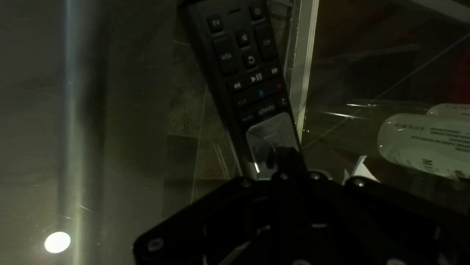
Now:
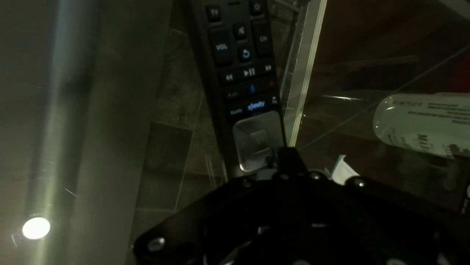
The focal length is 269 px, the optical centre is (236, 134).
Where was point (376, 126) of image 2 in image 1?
[381, 145]
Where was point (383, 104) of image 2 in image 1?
[386, 124]
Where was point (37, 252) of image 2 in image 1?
out of view
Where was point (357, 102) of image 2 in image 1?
[360, 120]
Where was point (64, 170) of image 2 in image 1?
[88, 240]
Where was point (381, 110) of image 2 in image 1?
[385, 129]
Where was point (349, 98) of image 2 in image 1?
[352, 118]
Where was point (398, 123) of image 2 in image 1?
[402, 146]
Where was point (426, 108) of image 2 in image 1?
[429, 133]
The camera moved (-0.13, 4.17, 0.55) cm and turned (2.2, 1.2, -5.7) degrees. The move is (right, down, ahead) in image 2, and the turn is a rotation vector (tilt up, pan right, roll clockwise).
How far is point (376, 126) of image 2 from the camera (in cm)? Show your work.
Same point in image 1: (381, 145)
Lens distortion: small
With the camera's turn undone = (381, 145) rotated by (-2.2, -1.2, 5.7) degrees = (372, 169)
Disparity in y = 169 − 126 = 43 px
Pixels from centre = 169 − 134 = 35 px
Depth = (focal length × move down − pixels from centre × move ahead) ÷ disparity = (269 × 4.17 − 35 × 0.55) ÷ 43 = (1121.73 − 19.25) ÷ 43 = 1102.48 ÷ 43 = 25.6 cm
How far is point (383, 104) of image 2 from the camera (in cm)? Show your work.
Same point in image 1: (386, 124)
Lens distortion: small
With the camera's turn undone = (386, 124) rotated by (-2.2, -1.2, 5.7) degrees = (378, 149)
Disparity in y = 149 − 104 = 45 px
Pixels from centre = 149 − 134 = 15 px
Depth = (focal length × move down − pixels from centre × move ahead) ÷ disparity = (269 × 4.17 − 15 × 0.55) ÷ 45 = (1121.73 − 8.25) ÷ 45 = 1113.48 ÷ 45 = 24.7 cm
